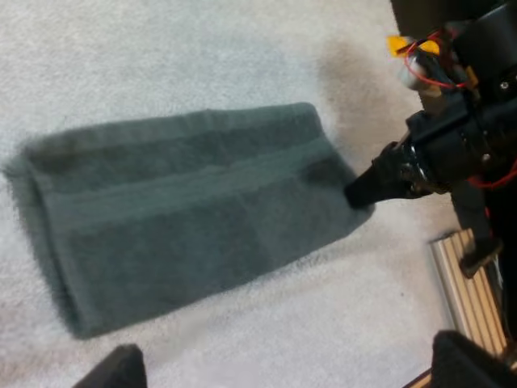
the folded towel width (real)	13.6 cm.
